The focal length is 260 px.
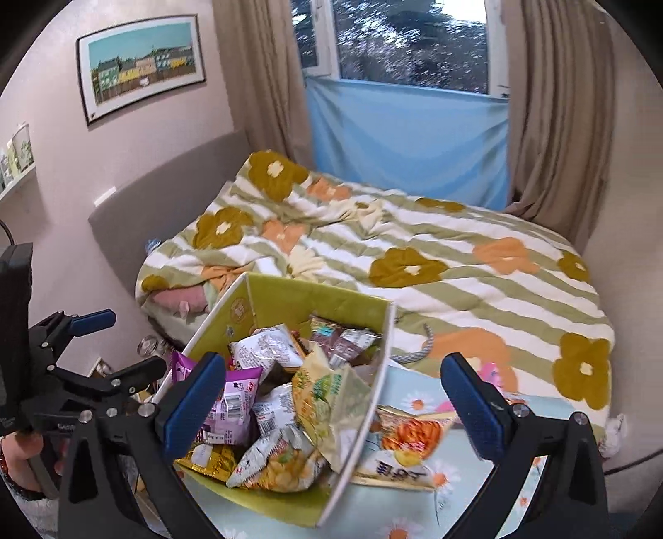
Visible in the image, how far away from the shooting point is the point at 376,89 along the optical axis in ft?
3.56

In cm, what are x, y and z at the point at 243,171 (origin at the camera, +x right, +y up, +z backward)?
(-43.9, 54.3, -111.9)

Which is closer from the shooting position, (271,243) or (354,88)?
(271,243)

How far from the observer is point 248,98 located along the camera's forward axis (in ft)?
3.90

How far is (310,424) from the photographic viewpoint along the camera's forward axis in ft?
0.70

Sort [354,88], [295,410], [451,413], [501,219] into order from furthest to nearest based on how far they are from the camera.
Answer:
[354,88], [501,219], [451,413], [295,410]

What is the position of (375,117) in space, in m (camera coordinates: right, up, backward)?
(0.244, 0.922, -1.198)

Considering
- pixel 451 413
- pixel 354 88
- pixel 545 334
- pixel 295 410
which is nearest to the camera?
pixel 295 410

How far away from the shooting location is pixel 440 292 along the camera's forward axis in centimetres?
71.0

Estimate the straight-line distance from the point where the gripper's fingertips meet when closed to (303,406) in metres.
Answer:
0.13

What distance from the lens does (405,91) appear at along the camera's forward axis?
1037mm

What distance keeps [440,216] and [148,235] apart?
1.32 meters

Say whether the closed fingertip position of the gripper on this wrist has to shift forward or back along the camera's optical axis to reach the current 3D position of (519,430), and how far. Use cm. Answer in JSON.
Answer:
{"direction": "back", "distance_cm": 7.8}

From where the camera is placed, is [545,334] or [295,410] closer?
[295,410]

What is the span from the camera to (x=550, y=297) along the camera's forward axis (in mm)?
636

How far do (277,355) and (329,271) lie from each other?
1.789 feet

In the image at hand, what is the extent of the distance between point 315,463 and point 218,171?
143.5cm

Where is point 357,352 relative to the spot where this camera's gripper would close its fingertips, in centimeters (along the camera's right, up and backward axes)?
(3.6, -6.3, -21.9)

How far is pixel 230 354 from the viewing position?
1.263ft

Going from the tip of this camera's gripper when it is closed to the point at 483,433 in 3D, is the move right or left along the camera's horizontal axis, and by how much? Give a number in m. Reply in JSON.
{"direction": "right", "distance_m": 0.051}

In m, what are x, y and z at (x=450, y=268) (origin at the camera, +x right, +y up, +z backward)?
(0.395, 0.043, -0.779)

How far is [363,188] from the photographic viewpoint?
128.6 centimetres

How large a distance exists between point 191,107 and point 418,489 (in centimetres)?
173.2

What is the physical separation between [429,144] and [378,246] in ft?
2.49

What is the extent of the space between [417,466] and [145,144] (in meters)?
1.49

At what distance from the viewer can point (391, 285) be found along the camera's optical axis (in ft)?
2.54

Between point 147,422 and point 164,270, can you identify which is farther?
point 164,270
